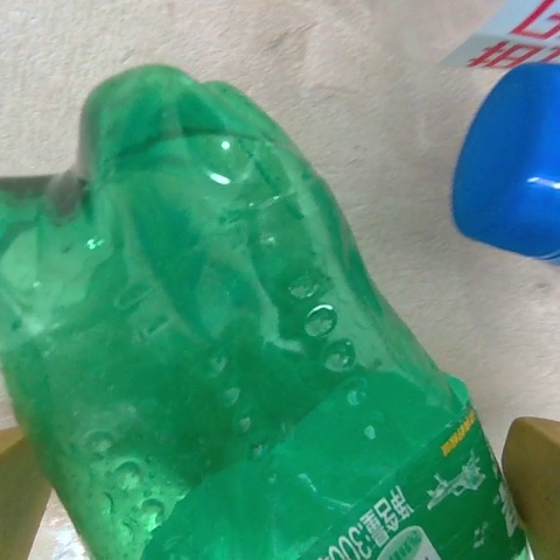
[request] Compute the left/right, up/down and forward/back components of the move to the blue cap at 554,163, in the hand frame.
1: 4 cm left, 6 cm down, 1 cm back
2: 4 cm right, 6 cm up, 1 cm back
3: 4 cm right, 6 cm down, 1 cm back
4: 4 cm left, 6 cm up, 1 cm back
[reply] 2: 4 cm right, 6 cm up, 1 cm back
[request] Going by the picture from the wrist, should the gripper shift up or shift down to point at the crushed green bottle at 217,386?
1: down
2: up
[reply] 2: up
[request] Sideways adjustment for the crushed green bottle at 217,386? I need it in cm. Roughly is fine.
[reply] 1 cm left.
